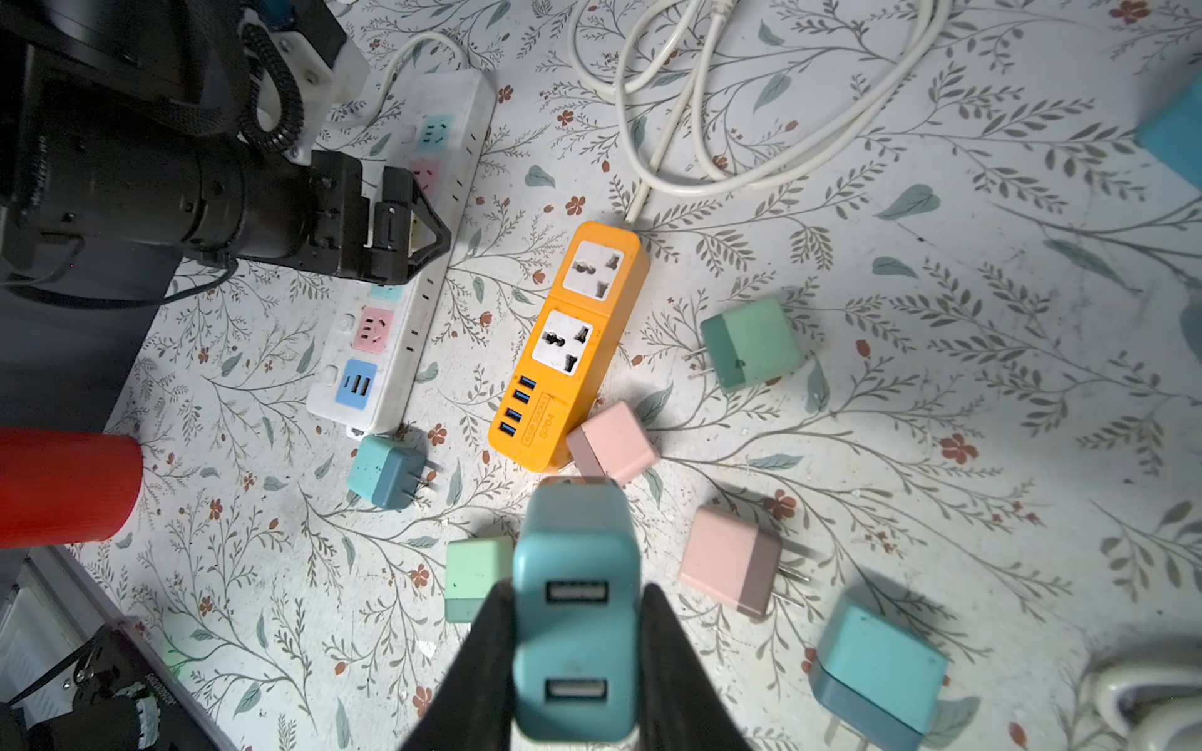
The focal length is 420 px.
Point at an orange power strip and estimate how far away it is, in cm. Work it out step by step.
Pixel: (573, 345)
Edge pixels: (521, 464), (623, 229)
Size in the image = √((623 − 521)² + (464 − 229)²) = 256 px
Actual size ≈ 15.8 cm
Distance from the camera = focal length × actual size / size in the image = 420 × 15.8 / 256 = 25.9 cm
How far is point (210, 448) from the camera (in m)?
0.423
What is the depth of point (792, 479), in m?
0.242
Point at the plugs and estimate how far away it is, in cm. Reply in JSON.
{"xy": [727, 559], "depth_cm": 22.0}
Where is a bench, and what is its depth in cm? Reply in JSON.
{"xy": [911, 390], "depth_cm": 23.1}
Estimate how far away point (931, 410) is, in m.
0.226
